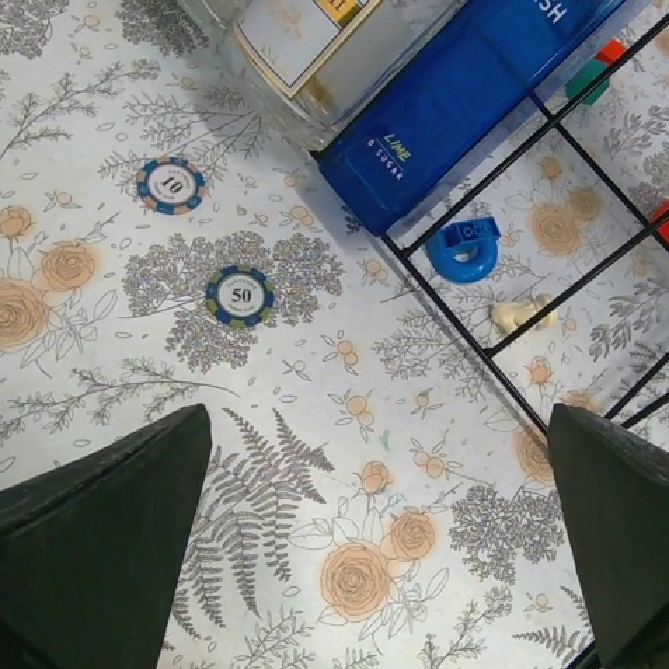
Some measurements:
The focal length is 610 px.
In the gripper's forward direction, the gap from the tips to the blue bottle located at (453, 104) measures 232 mm.
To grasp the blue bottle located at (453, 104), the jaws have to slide right.
